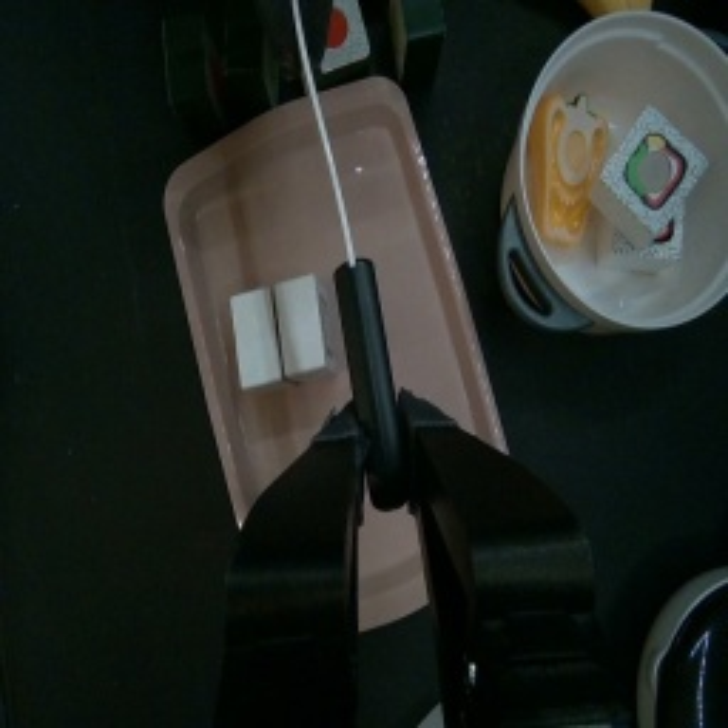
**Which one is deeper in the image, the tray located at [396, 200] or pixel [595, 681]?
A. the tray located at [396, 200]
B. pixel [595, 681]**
A

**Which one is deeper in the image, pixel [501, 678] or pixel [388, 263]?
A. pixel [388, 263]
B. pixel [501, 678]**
A

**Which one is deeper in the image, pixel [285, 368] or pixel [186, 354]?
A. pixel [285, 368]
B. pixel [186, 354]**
B

